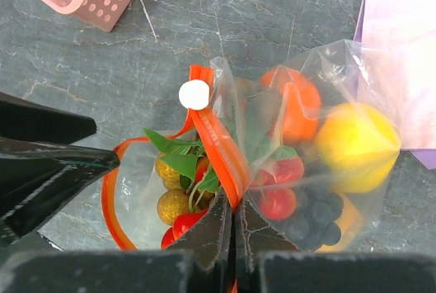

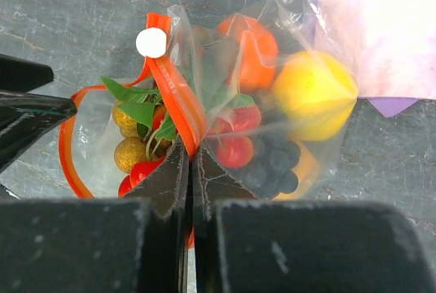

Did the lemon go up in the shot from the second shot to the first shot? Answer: No.
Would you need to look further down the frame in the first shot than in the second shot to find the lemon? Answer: Yes.
